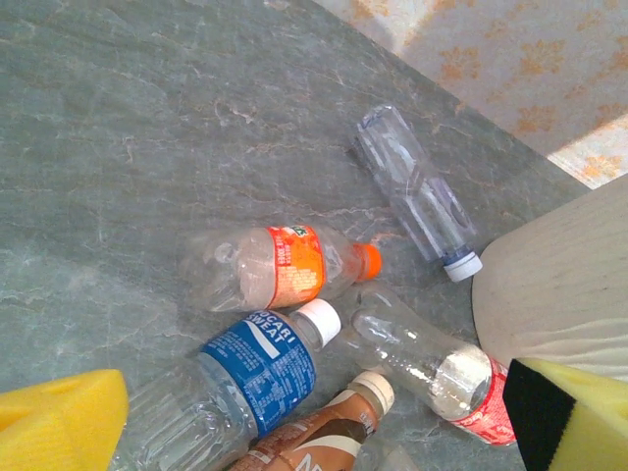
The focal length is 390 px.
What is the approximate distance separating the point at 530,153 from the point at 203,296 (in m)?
0.541

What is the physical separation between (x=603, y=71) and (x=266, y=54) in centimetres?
40.4

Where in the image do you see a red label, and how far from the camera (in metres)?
[489,416], 0.285 metres

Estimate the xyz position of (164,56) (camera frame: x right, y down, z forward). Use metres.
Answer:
(-0.127, -0.157, 0.335)

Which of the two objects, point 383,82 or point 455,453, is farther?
point 383,82

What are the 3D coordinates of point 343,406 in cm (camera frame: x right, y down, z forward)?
(2.3, 11.5, 25.9)

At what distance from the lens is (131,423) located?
7.84 inches

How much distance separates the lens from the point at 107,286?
0.822 feet

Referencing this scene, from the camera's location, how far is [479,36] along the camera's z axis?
459mm

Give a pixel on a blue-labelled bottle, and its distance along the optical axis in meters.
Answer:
(260,368), 0.212 meters

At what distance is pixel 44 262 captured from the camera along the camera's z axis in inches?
9.41

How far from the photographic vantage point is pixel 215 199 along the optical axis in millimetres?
308

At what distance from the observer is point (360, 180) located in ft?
1.276

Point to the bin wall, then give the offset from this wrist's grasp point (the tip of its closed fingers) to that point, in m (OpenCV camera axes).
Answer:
(559, 275), offset (0.208, -0.002, 0.226)

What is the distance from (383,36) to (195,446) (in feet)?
1.595

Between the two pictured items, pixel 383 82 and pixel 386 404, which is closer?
pixel 386 404

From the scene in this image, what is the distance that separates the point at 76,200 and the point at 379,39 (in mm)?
405

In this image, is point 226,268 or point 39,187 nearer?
point 226,268

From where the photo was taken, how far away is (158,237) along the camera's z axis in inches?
10.89

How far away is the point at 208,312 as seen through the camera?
0.899 feet
